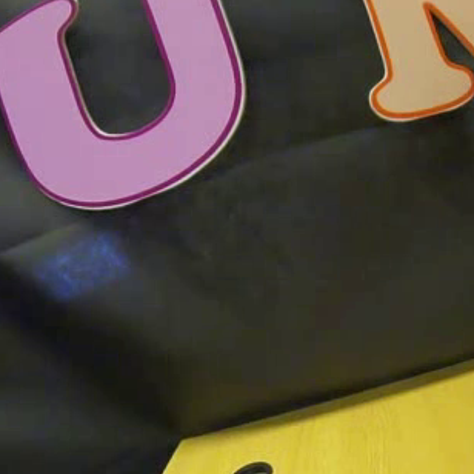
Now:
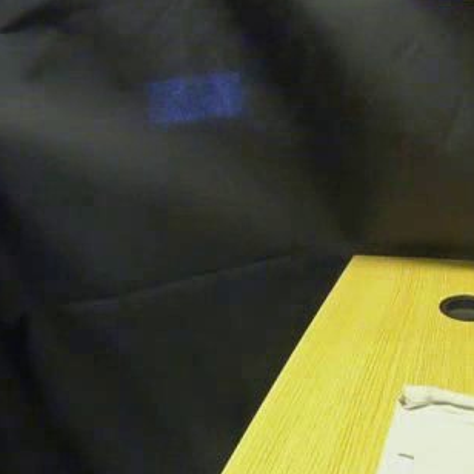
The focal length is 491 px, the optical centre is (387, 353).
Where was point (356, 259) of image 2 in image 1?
[181, 446]
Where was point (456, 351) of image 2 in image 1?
out of view
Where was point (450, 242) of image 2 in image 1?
[244, 409]
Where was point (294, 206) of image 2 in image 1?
[103, 425]
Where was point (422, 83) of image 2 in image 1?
[133, 298]
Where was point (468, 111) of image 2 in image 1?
[181, 306]
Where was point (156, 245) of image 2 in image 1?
out of view
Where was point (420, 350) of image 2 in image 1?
out of view
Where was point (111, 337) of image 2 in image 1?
out of view
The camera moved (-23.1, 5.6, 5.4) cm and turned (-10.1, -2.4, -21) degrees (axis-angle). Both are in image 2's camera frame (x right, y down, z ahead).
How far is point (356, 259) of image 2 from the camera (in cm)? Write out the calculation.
In image 1: (181, 446)
Lens distortion: too large to triangulate
Depth by eye ≈ 55.7 cm
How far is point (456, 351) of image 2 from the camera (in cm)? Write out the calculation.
In image 1: out of view, so can't triangulate
Depth by eye ≈ 39.0 cm
